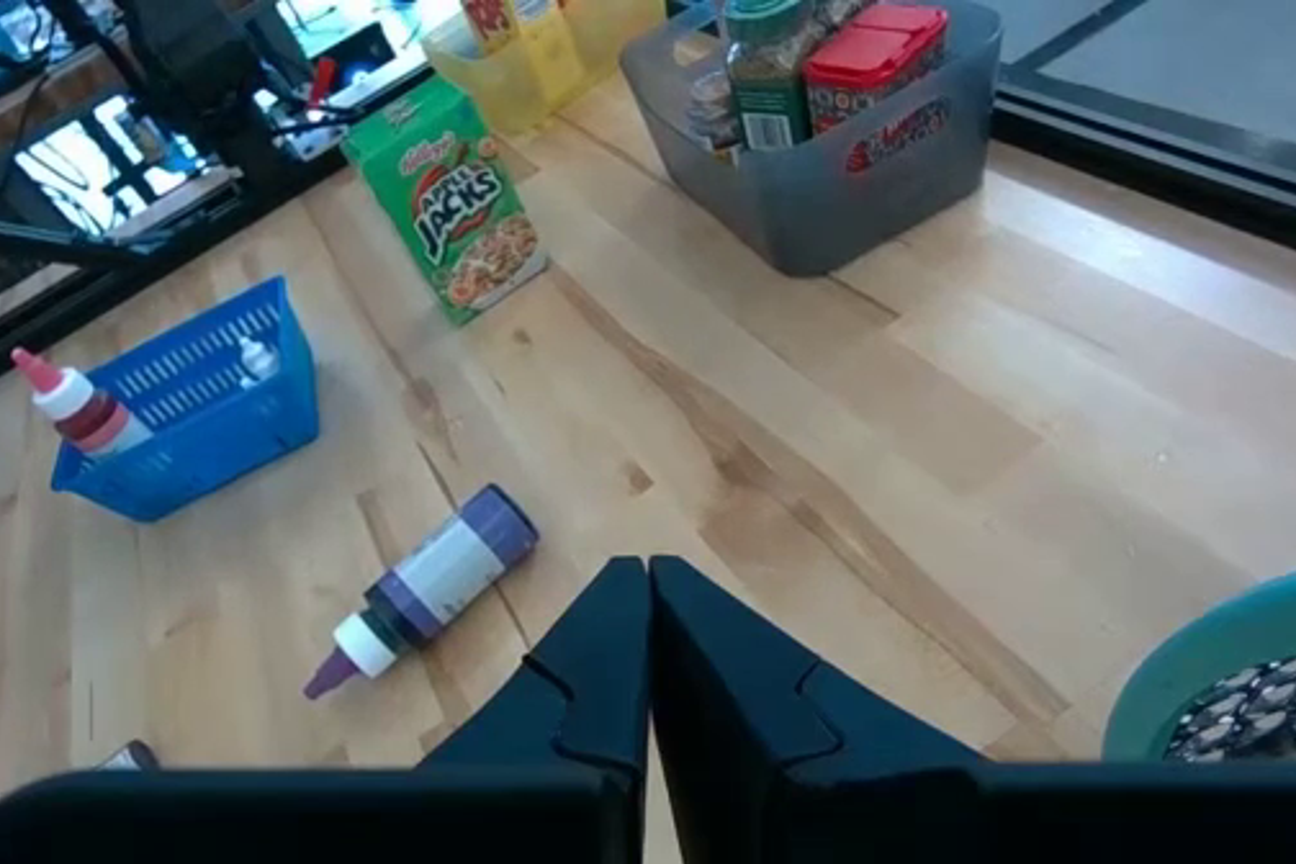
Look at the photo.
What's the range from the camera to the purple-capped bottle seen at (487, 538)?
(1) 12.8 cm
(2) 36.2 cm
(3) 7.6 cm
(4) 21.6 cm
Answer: (2) 36.2 cm
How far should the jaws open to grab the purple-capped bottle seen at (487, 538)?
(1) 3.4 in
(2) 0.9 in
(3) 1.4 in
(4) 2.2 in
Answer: (3) 1.4 in
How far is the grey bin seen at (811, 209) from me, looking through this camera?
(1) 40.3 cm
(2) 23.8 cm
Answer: (1) 40.3 cm
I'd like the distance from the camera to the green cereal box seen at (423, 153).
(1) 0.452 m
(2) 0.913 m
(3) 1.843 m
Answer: (1) 0.452 m
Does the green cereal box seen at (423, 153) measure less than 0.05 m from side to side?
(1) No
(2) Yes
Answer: (1) No
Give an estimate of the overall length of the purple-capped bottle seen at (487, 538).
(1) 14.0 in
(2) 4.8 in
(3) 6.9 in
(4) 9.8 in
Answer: (2) 4.8 in
